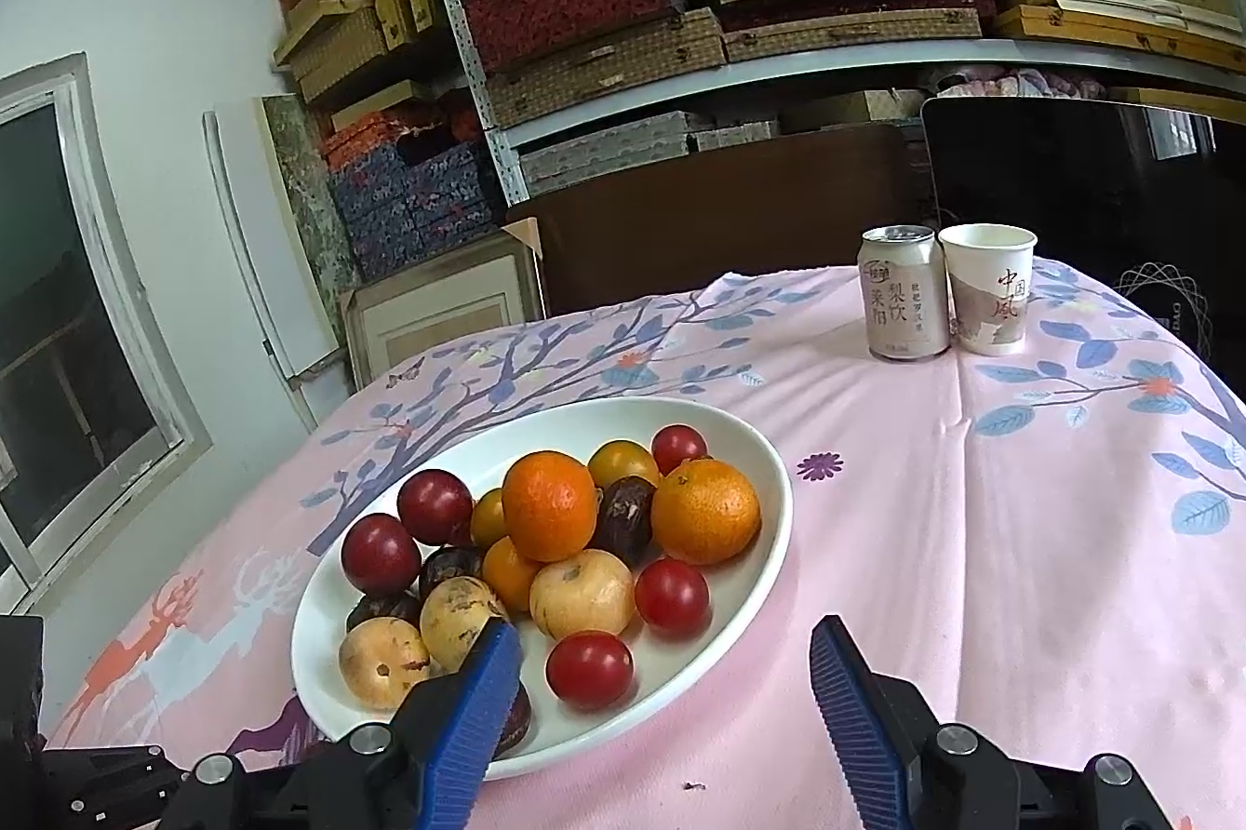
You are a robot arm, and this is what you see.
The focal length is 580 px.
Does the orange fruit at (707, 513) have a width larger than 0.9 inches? yes
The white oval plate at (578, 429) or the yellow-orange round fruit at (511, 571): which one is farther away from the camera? The white oval plate lies farther out.
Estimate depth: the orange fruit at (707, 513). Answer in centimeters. Depth: 23.5 centimeters.
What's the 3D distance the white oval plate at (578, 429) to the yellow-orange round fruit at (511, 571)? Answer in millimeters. Roughly 141 millimeters in a straight line.
